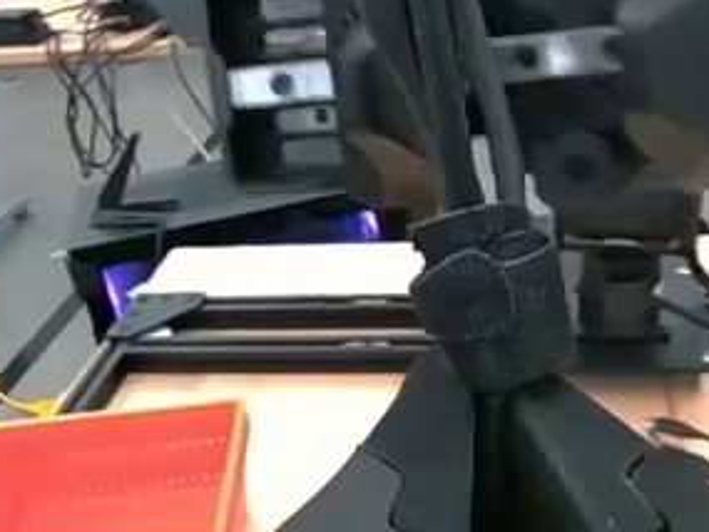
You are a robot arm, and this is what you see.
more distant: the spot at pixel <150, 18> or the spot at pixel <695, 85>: the spot at pixel <150, 18>
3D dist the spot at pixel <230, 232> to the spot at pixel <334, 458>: 2.5 ft
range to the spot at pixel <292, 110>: 0.7 ft
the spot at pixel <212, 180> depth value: 4.4 ft
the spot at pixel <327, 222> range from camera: 4.2 ft
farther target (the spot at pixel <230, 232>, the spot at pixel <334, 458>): the spot at pixel <230, 232>
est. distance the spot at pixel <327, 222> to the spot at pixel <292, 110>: 3.5 ft
